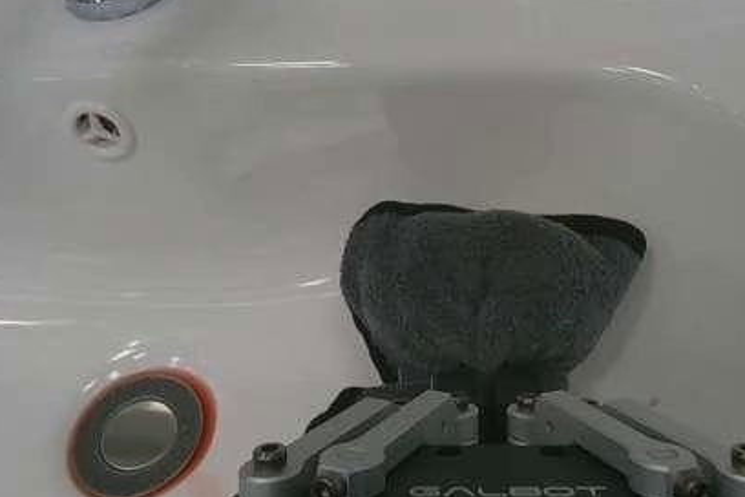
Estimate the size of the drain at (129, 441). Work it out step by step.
True size ≈ 6.8 cm
Endpoints: (70, 471), (210, 401)
Size in pixels = √((210 − 70)² + (471 − 401)²) = 157 px
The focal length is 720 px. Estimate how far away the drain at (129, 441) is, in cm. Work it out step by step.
Depth = focal length × true size / size in pixels = 720 × 6.8 / 157 = 31.2 cm
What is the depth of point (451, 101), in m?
0.265
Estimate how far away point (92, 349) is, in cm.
33.3
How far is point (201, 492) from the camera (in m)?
0.304
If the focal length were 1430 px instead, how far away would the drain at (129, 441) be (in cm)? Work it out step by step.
Depth = focal length × true size / size in pixels = 1430 × 6.8 / 157 = 61.9 cm
